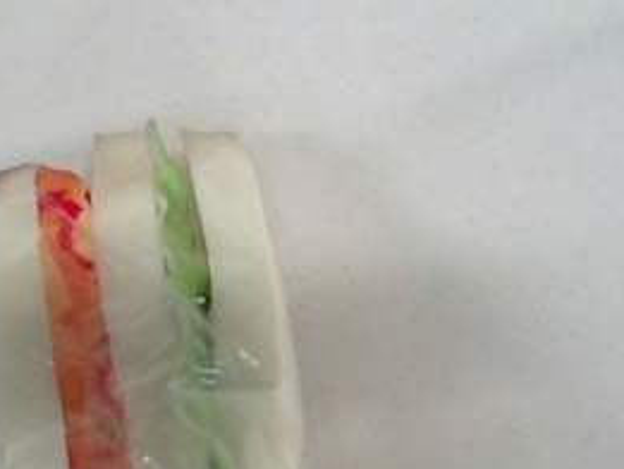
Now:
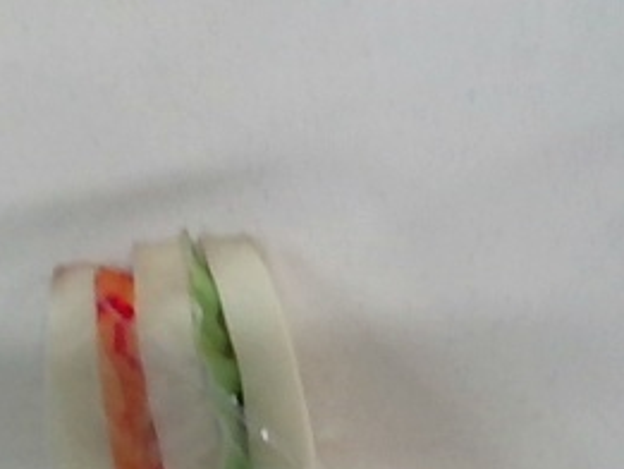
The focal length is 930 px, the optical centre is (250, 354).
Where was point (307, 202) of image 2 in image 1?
[315, 84]
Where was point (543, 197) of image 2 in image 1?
[565, 60]
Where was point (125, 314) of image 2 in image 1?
moved
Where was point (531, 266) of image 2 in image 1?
[556, 136]
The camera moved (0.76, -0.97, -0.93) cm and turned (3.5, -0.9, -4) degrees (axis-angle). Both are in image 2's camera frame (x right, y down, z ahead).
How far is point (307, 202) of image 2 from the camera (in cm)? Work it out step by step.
In image 1: (315, 84)
Lens distortion: small
With the camera's turn undone = (315, 84) rotated by (-3.5, 0.9, 4) degrees = (345, 150)
Parallax in y = 150 - 202 = -52 px
Pixels from centre = 150 - 354 = -204 px
Depth = (focal length * move down - pixels from centre * move ahead) / parallax = (930 * (-0.97) - (-204) * (-0.93)) / (-52) = (-902.1 - 189.72) / (-52) = -1091.82 / (-52) = 21.0 cm
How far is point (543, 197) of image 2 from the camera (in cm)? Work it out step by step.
In image 1: (565, 60)
Lens distortion: small
With the camera's turn undone = (565, 60) rotated by (-3.5, 0.9, 4) degrees = (594, 143)
Parallax in y = 143 - 197 = -54 px
Pixels from centre = 143 - 354 = -211 px
Depth = (focal length * move down - pixels from centre * move ahead) / parallax = (930 * (-0.97) - (-211) * (-0.93)) / (-54) = (-902.1 - 196.23) / (-54) = -1098.33 / (-54) = 20.3 cm
